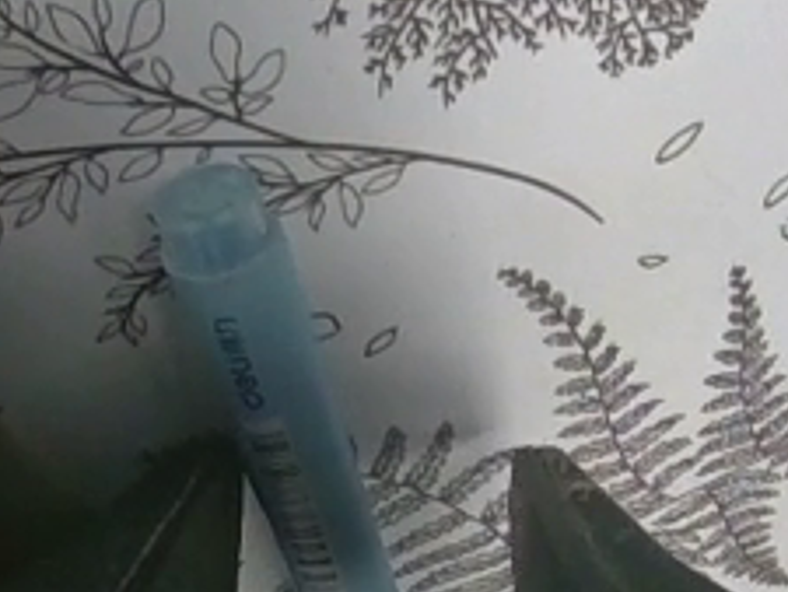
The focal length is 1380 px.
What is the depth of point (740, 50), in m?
0.137
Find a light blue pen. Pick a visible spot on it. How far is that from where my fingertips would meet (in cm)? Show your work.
Where the fingertips would meet: pixel (369, 470), depth ≈ 14.9 cm
Light blue pen: pixel (225, 257), depth ≈ 13.0 cm
Forward = object depth - fingertip depth = 13.0 - 14.9 = -1.9 cm
Right of the fingertips ≈ -1.3 cm
Down from the fingertips ≈ -2.2 cm
Straight-line distance = √(forward² + right² + down²) = √((-1.9)² + (-1.3)² + (-2.2)²) = 3.2 cm
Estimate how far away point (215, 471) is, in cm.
13.3
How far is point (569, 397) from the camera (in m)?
0.160
